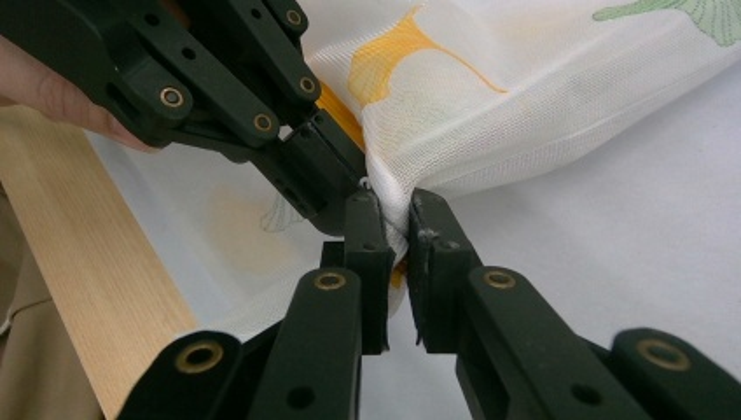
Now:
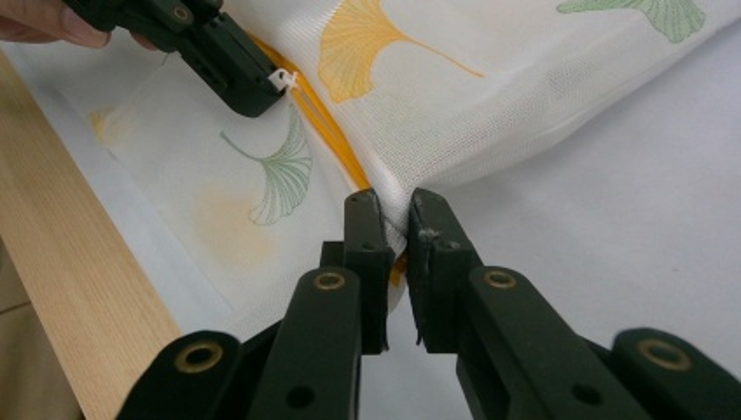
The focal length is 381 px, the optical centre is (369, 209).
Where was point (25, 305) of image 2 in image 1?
[46, 301]
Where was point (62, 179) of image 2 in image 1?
[83, 176]
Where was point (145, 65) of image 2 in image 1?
hidden
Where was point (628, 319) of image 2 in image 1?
hidden
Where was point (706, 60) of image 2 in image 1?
out of view
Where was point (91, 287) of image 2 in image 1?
[113, 288]
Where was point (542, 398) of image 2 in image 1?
on the gripper
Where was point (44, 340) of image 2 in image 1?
[65, 339]
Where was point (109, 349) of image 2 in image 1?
[131, 351]
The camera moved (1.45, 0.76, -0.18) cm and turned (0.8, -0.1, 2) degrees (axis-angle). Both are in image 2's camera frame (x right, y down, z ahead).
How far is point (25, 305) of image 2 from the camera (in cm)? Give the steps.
Same point in image 1: (46, 301)
Lens distortion: small
With the camera's turn undone = (46, 301) rotated by (-0.8, 0.1, -2) degrees = (49, 318)
Disparity in x = 49 - 25 = 24 px
Pixels from centre = 49 - 369 = -320 px
Depth = (focal length × move right - pixels from centre × move ahead) / disparity = (381 × 1.45 - (-320) × (-0.18)) / 24 = (552.45 - 57.6) / 24 = 494.85 / 24 = 20.6 cm
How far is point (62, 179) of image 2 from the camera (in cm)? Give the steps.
Same point in image 1: (83, 176)
Lens distortion: small
With the camera's turn undone = (83, 176) rotated by (-0.8, 0.1, -2) degrees = (83, 191)
Disparity in x = 83 - 62 = 21 px
Pixels from centre = 83 - 369 = -286 px
Depth = (focal length × move right - pixels from centre × move ahead) / disparity = (381 × 1.45 - (-286) × (-0.18)) / 21 = (552.45 - 51.48) / 21 = 500.97 / 21 = 23.9 cm
